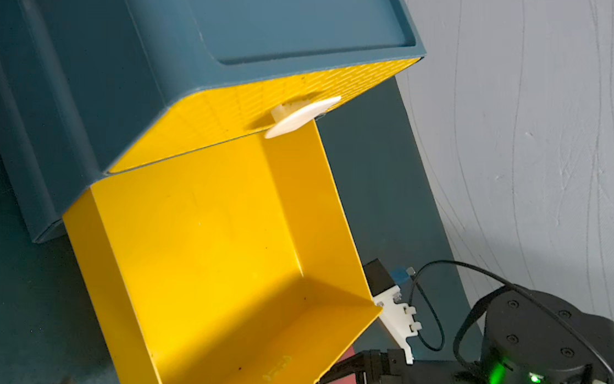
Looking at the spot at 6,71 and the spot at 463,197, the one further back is the spot at 463,197.
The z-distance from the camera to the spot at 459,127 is 77.0 centimeters.
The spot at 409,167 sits 71.2 centimeters from the camera.
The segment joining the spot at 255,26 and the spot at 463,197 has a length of 71.7 centimeters.
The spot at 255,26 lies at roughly 13.0 centimeters from the camera.
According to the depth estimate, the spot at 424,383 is 30.4 centimeters from the camera.
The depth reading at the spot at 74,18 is 11.8 centimeters.
